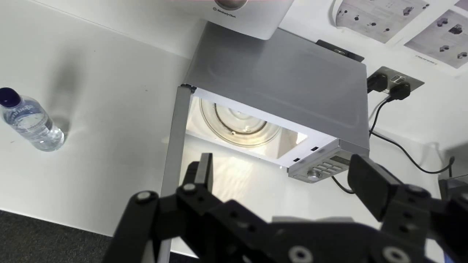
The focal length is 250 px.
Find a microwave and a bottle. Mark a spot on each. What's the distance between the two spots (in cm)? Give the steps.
Microwave: at (272, 94), depth ≈ 55.9 cm
Bottle: at (25, 115), depth ≈ 47.6 cm
Gap across the image ≈ 48.7 cm
Depth gap = 55.9 - 47.6 = 8.3 cm
Total distance = √(gap across the image² + depth gap²) = √(48.7² + 8.3²) = 49.4 cm
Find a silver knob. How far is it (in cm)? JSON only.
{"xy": [314, 175], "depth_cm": 67.1}
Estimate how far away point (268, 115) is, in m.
0.544
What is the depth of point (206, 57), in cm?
55.7
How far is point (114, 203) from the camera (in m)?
0.604
